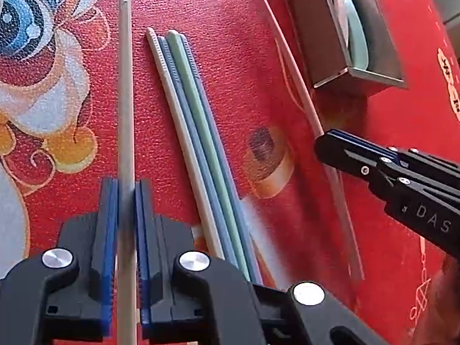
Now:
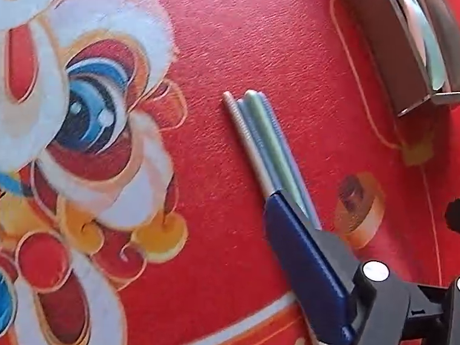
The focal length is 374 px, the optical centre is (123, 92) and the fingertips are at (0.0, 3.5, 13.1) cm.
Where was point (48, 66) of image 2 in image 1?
out of view
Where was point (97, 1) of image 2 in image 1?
out of view
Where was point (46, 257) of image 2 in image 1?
out of view
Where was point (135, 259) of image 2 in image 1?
[44, 166]
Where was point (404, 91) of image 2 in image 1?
[323, 65]
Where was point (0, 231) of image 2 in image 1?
out of view
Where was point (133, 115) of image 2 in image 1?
[59, 32]
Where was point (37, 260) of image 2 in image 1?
out of view
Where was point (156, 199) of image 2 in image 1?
[70, 111]
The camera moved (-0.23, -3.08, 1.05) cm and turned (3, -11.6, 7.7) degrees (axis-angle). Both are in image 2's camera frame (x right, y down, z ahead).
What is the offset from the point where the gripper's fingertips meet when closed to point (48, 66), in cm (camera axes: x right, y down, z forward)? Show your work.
In image 1: out of view, so can't triangulate
Estimated depth: about 19.4 cm
Right of the camera = (x - centre x) * depth / focal length = (48 - 123) * 19.4 / 374 = -3.9 cm
Down from the camera = (y - centre y) * depth / focal length = (66 - 92) * 19.4 / 374 = -1.3 cm
From the fingertips = (right, down, depth) - fingertips = (-3.9, -1.3, 19.4) - (0.0, 3.5, 13.1) = (-3.9, -4.8, 6.3) cm
Between the fingers? no
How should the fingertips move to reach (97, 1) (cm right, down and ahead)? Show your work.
In image 1: out of view, so can't triangulate
Estimated depth: about 21.7 cm
Right of the camera = (x - centre x) * depth / focal length = (97 - 123) * 21.7 / 374 = -1.5 cm
Down from the camera = (y - centre y) * depth / focal length = (1 - 92) * 21.7 / 374 = -5.3 cm
From the fingertips = (right, down, depth) - fingertips = (-1.5, -5.3, 21.7) - (0.0, 3.5, 13.1) = (-1.5, -8.8, 8.6) cm
Between the fingers? no
